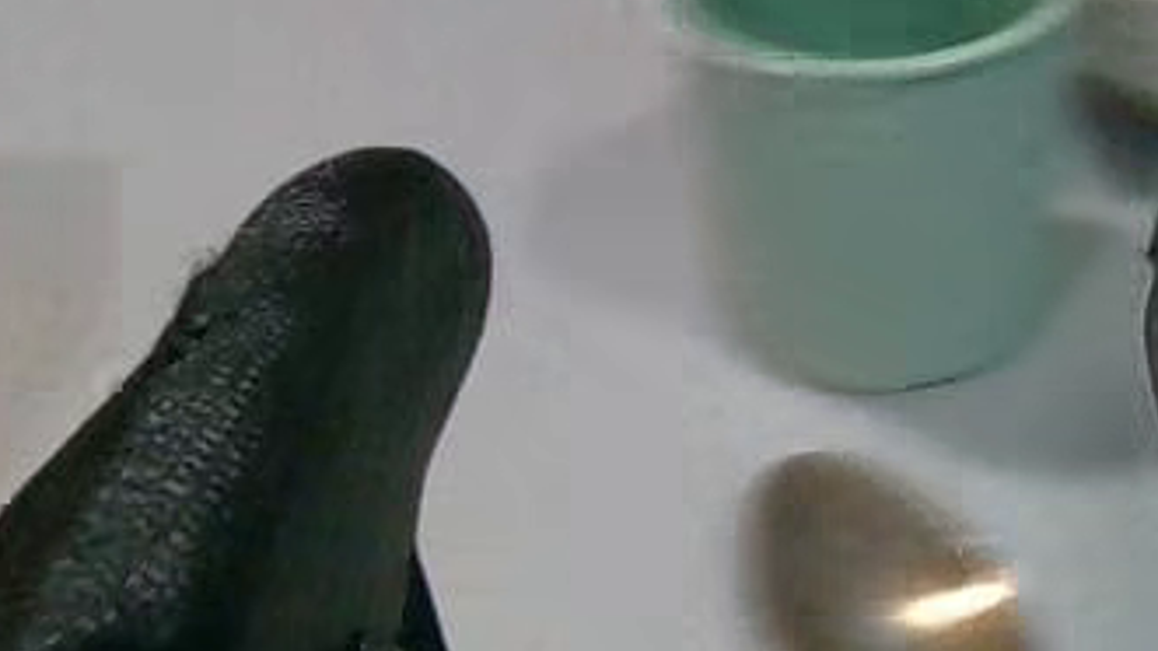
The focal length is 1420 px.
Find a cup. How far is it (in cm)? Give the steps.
Position in the image: (918, 285)
Edge pixels: (700, 172), (1059, 111)
Size in pixels = √((1059 − 700)² + (172 − 111)²) = 364 px
True size ≈ 6.9 cm
Depth = focal length × true size ÷ size in pixels = 1420 × 6.9 ÷ 364 = 26.9 cm
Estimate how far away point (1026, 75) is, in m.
0.253
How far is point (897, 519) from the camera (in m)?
0.259
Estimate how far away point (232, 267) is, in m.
0.079
